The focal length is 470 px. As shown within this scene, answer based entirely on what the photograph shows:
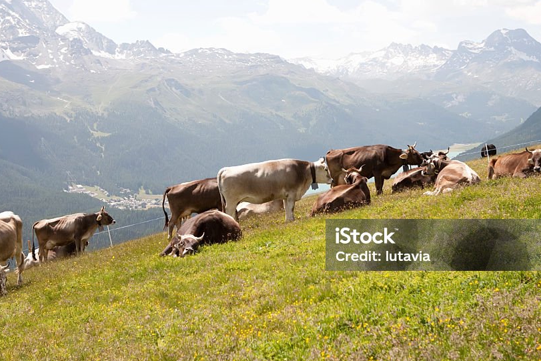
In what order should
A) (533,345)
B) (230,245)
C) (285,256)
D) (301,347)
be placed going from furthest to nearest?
1. (230,245)
2. (285,256)
3. (301,347)
4. (533,345)

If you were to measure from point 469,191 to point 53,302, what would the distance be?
13737 millimetres

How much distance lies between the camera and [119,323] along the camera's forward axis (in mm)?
11014

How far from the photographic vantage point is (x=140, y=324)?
34.8 feet

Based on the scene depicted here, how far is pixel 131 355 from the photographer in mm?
8917

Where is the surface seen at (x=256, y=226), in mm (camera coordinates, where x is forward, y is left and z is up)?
(23003, 686, -2232)

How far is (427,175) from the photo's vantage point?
24.6 meters

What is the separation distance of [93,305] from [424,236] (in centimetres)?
914

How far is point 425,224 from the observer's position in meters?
13.2

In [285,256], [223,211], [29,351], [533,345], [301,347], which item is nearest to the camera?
[533,345]

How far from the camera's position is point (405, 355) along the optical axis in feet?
22.4

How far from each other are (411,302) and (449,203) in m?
7.35

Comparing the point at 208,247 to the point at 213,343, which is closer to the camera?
the point at 213,343

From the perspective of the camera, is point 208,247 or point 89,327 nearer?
point 89,327

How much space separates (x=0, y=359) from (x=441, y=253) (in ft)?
33.8

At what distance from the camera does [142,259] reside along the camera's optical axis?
18912mm

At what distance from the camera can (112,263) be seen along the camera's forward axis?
1929 cm

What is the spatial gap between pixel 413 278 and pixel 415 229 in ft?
11.8

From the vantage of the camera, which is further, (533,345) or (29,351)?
(29,351)

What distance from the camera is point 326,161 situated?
27900mm

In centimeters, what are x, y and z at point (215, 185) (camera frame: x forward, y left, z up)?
(2596, 301, -29)

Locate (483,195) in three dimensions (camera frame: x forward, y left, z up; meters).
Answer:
(15.03, -6.67, -0.48)

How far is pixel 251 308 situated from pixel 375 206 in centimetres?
1091
